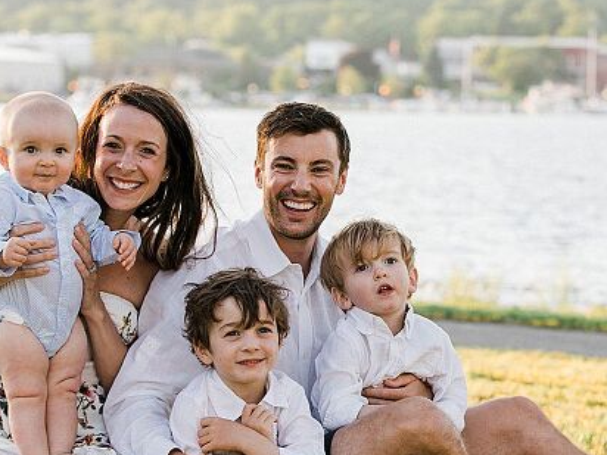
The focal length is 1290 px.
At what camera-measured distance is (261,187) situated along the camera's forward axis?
4.74m

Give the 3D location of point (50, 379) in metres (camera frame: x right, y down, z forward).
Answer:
(-0.86, 0.52, 4.41)

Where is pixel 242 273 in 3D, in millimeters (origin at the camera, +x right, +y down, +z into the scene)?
(-202, 151, 4288)

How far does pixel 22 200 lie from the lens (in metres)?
4.41

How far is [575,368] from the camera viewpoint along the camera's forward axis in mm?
10238

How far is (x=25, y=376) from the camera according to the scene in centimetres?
432

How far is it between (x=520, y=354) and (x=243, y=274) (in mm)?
7269

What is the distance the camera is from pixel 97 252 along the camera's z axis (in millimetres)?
4500

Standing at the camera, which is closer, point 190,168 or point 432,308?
point 190,168

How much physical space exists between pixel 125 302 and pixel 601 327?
9.41m

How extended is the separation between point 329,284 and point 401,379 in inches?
16.8

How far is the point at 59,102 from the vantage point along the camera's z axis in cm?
447

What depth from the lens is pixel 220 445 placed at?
4152mm

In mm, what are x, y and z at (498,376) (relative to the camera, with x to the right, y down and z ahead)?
(1462, 1114, 9622)

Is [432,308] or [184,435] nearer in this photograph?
[184,435]

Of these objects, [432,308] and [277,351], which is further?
[432,308]

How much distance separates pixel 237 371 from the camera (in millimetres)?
4163

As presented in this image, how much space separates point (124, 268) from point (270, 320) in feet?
2.53

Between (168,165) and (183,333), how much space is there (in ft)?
2.18

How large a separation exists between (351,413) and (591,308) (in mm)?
13295

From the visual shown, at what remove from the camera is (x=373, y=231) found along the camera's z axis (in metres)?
4.46
